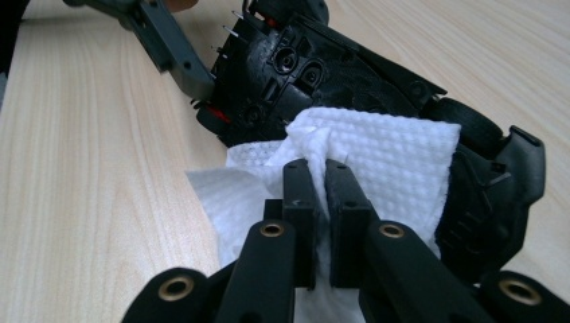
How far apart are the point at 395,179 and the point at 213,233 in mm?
85

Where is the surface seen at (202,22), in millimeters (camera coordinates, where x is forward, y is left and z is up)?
(240, 68, 115)

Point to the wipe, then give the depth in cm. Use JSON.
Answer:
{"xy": [390, 167], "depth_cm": 9.1}

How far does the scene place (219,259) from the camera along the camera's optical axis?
0.111m

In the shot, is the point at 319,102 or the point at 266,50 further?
the point at 266,50

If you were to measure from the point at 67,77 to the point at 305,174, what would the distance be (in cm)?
21.2

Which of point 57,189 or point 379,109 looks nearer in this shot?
point 379,109

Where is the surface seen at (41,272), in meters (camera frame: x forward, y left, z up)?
(0.128, 0.108, -0.049)

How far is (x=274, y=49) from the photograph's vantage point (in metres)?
0.137

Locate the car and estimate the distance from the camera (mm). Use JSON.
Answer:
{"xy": [336, 74], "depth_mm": 101}

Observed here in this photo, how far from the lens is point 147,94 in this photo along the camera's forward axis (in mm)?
193

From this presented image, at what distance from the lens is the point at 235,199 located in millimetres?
101

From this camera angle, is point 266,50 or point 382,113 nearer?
point 382,113

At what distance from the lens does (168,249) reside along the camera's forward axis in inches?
5.16

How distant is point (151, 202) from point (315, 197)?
102 millimetres

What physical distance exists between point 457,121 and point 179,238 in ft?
0.392

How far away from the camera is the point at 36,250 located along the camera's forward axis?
13.4cm

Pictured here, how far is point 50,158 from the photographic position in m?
0.166

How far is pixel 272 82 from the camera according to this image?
0.140 m
